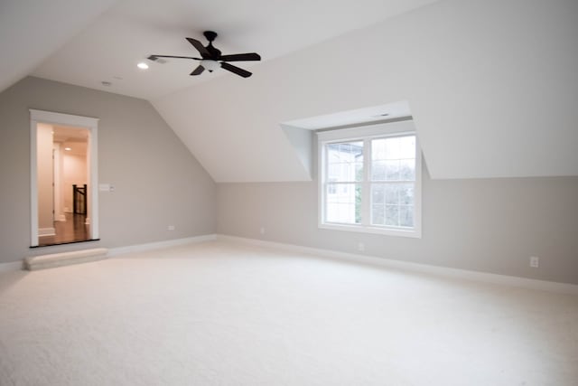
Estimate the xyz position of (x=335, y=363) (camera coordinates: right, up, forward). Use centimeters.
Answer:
(33, -120, 228)

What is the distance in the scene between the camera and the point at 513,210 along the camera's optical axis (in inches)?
157

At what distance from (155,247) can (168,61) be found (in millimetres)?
3669

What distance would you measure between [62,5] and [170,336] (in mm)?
2504

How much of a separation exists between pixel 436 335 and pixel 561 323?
49.1 inches

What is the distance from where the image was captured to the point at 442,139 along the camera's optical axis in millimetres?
4051

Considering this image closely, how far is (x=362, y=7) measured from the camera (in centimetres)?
295

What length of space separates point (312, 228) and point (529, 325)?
3.54m

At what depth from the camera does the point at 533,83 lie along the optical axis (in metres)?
3.11

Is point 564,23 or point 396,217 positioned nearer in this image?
point 564,23

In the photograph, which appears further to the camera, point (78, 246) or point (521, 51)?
point (78, 246)

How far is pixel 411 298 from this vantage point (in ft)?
11.7

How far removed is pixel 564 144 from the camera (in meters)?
3.43

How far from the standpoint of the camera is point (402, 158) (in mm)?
4910

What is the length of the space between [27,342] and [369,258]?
13.9 feet

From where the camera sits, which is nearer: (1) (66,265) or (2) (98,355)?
(2) (98,355)

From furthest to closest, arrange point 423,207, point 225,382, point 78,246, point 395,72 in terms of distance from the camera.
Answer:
point 78,246, point 423,207, point 395,72, point 225,382

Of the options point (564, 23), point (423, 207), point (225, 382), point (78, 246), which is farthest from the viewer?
point (78, 246)

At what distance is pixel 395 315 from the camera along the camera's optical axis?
10.2 ft

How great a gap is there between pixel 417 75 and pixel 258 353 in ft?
10.3

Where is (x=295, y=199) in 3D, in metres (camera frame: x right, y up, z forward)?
(0.13, -0.12, 6.20)

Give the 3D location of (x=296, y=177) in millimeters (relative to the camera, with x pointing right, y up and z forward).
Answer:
(144, 287, 6082)

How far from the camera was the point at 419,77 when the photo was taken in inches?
139
